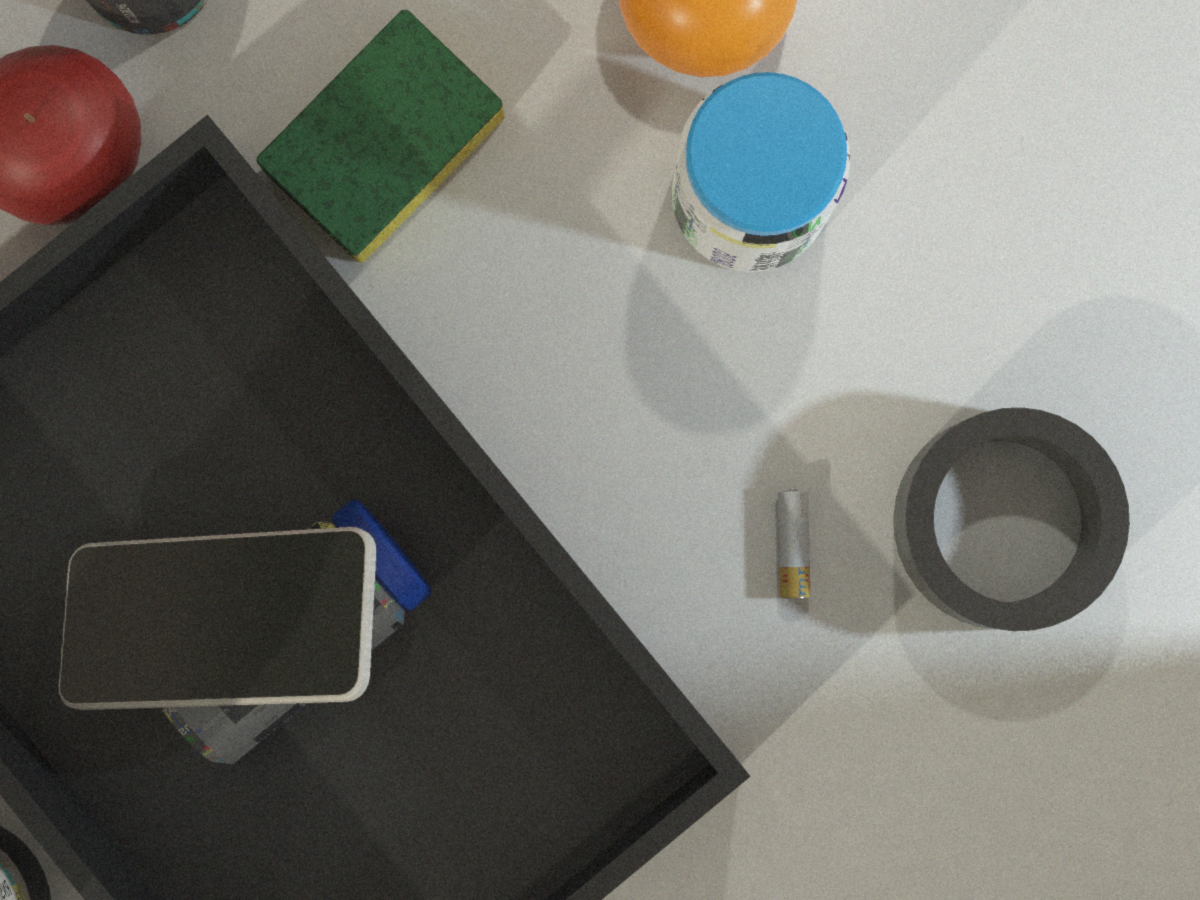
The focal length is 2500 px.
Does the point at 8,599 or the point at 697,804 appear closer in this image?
the point at 697,804

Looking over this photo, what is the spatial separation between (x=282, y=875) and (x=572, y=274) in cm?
31.3

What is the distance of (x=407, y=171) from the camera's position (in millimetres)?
1153

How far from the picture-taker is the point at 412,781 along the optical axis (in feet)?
3.834

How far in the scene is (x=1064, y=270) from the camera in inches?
46.63

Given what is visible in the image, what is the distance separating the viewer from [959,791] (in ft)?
3.843

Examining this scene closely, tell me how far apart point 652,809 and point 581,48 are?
0.362m

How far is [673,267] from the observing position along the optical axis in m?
1.185

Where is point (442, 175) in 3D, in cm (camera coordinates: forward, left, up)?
(117.2, 7.4, 12.9)

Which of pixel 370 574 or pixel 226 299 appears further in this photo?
pixel 226 299

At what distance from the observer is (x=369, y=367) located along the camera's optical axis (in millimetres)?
1179

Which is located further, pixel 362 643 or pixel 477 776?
pixel 477 776

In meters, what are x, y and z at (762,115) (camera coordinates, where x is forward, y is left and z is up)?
(1.066, -0.069, 0.143)

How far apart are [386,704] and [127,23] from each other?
340 millimetres

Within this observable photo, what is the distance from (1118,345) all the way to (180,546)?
448 mm

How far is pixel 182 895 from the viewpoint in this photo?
1166mm

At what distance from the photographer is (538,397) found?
1181mm

